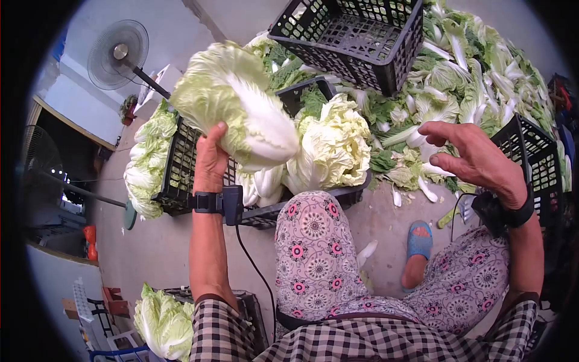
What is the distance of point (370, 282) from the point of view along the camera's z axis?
1.776ft

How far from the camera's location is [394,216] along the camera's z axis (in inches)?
22.50

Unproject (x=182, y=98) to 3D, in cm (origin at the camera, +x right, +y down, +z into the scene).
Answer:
(-20.3, -14.2, 23.3)

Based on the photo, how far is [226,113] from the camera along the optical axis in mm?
283

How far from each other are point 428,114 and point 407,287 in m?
0.55

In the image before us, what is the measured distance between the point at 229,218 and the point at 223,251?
59 millimetres

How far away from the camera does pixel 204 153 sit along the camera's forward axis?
27.6cm

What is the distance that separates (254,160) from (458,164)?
0.35 metres

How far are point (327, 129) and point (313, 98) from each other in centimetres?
20.9

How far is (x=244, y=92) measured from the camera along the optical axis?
0.30 meters

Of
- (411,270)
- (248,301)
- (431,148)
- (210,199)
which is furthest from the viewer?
(248,301)

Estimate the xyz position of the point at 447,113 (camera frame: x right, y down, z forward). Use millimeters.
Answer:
(496, -248, 468)

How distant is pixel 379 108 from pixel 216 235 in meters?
0.59

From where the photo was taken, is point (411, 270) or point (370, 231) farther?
point (370, 231)

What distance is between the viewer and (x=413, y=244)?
1.605ft

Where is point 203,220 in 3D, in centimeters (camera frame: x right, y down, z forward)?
(-16.8, 5.9, 27.1)

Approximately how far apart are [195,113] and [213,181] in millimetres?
123

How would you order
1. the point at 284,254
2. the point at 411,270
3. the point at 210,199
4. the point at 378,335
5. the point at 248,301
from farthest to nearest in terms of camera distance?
the point at 248,301 > the point at 411,270 > the point at 284,254 > the point at 210,199 > the point at 378,335

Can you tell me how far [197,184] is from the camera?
0.28 m

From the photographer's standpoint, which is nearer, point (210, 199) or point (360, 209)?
point (210, 199)

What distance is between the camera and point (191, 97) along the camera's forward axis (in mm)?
236

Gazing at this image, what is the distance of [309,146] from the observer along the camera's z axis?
1.159ft

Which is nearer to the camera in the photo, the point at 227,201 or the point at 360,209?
the point at 227,201
